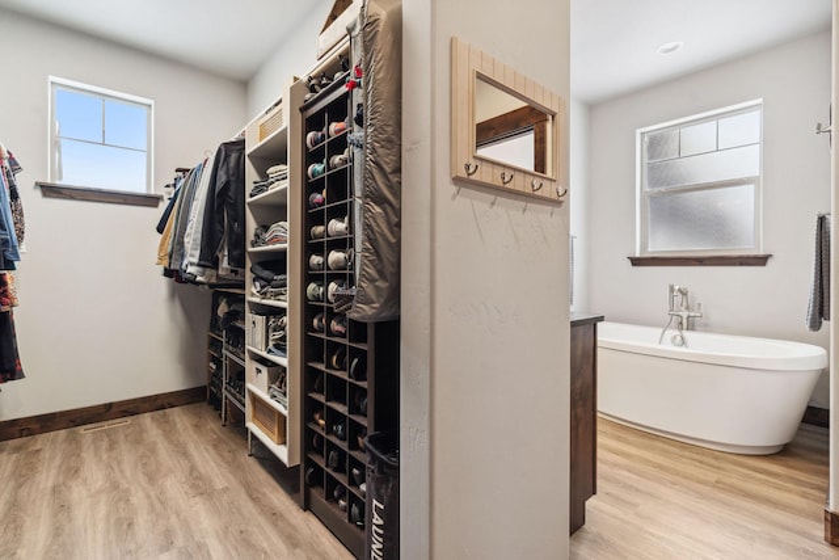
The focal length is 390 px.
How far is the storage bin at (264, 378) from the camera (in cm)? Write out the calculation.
Endpoints: (247, 376), (285, 376)
Real span ≈ 20.6 cm
Span in pixels = 285 − 247 = 38 px
Depth = focal length × real span / span in pixels = 390 × 20.6 / 38 = 211.4 cm
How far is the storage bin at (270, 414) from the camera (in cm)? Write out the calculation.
Endpoints: (250, 391), (284, 444)
Real span ≈ 33.5 cm
Span in pixels = √((284 − 250)² + (444 − 391)²) = 63 px
Depth = focal length × real span / span in pixels = 390 × 33.5 / 63 = 207.4 cm
